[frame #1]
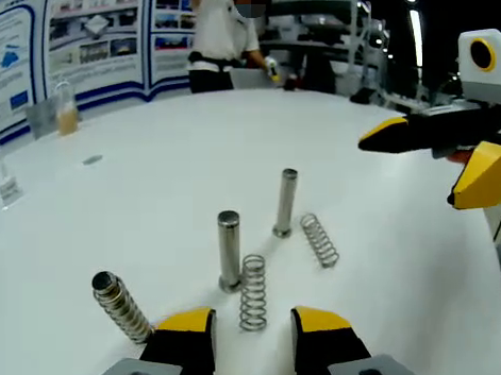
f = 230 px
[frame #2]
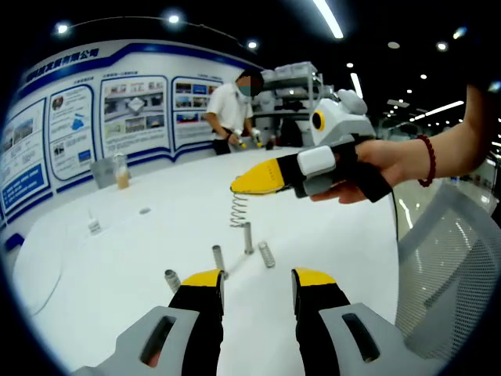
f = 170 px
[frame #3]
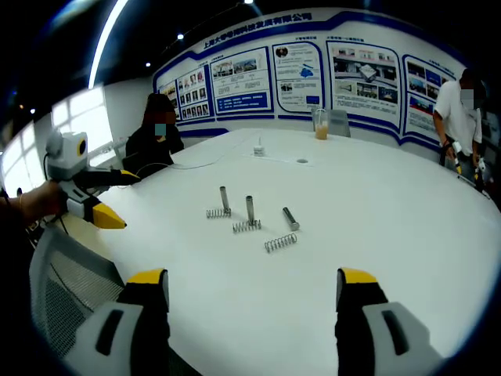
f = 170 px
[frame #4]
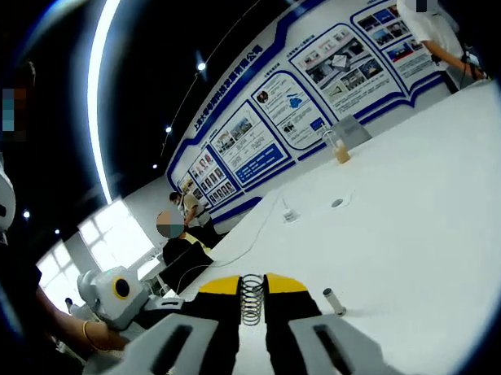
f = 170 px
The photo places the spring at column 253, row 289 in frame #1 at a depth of 14.0cm.
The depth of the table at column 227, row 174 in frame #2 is 76.7cm.
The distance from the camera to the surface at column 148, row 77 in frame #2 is 142.8cm.
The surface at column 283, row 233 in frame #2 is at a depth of 31.9cm.
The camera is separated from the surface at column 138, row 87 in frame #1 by 182.8cm.
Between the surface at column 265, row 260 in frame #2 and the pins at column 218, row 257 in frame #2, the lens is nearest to the pins at column 218, row 257 in frame #2.
